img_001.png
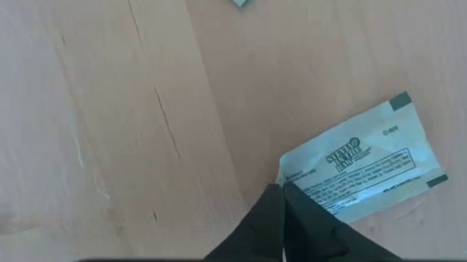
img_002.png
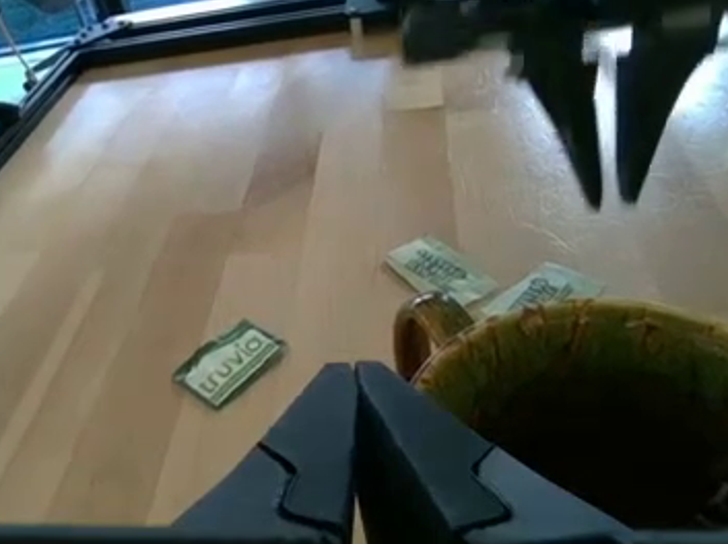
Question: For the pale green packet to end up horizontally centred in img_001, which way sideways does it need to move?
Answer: left

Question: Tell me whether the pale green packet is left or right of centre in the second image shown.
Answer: left

